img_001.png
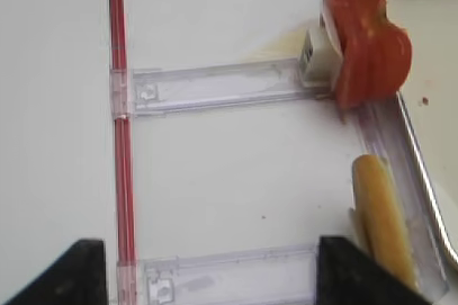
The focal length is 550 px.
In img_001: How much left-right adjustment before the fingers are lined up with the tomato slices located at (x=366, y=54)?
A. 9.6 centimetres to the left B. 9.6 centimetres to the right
B
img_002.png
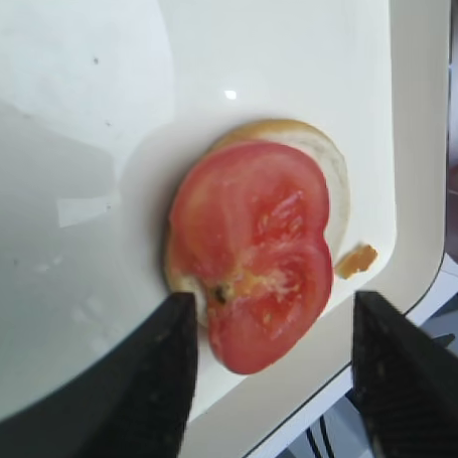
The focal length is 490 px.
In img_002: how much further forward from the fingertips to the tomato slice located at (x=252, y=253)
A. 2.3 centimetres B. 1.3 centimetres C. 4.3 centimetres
C
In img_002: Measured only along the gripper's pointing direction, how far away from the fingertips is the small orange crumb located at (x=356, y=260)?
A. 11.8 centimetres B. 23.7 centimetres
A
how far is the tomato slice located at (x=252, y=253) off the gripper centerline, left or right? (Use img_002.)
0.7 centimetres to the left
